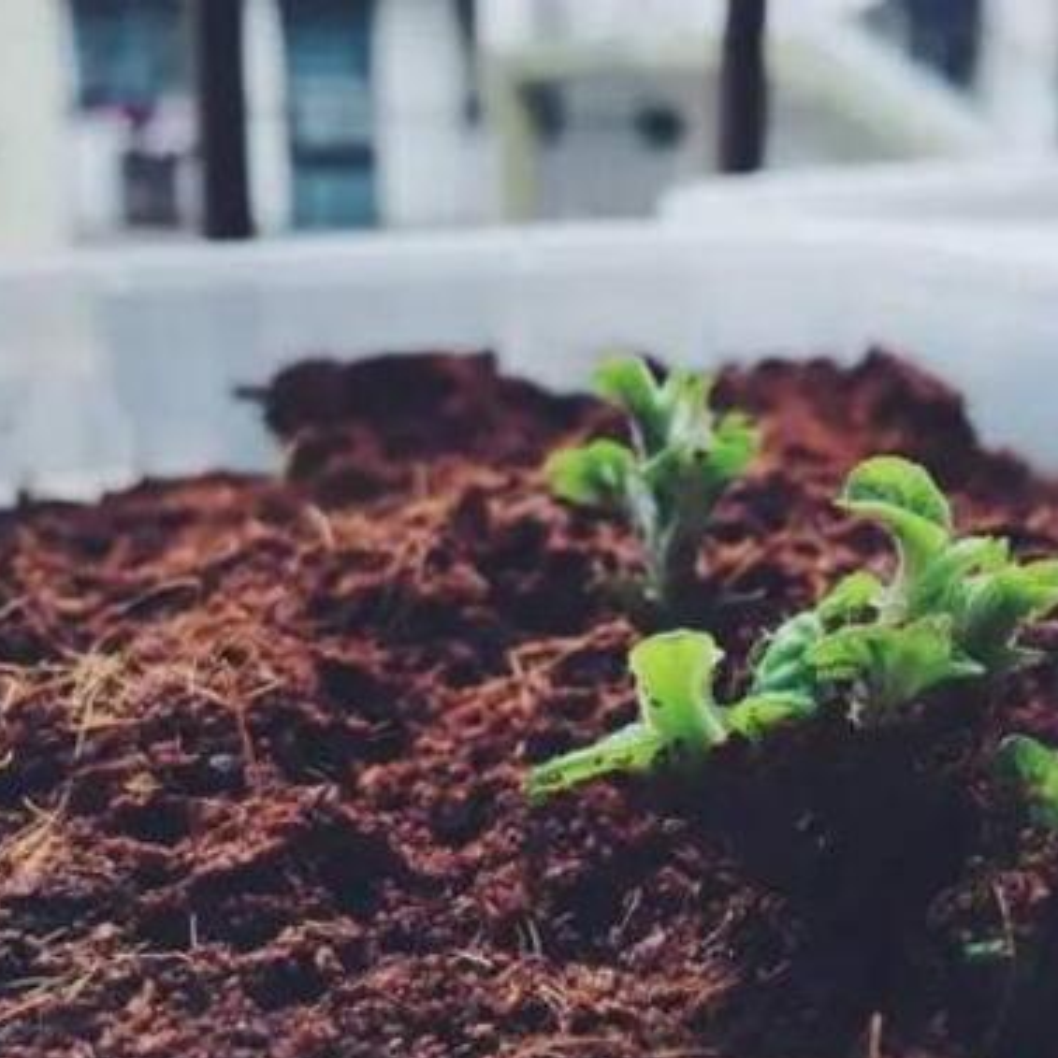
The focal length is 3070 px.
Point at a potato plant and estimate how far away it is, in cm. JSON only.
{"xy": [660, 472], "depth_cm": 51.3}
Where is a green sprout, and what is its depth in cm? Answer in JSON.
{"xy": [916, 604], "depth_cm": 41.9}
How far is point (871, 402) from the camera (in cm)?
64.3
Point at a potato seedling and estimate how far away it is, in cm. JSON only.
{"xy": [865, 649], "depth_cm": 40.1}
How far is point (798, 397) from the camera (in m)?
0.661
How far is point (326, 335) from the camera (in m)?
0.665
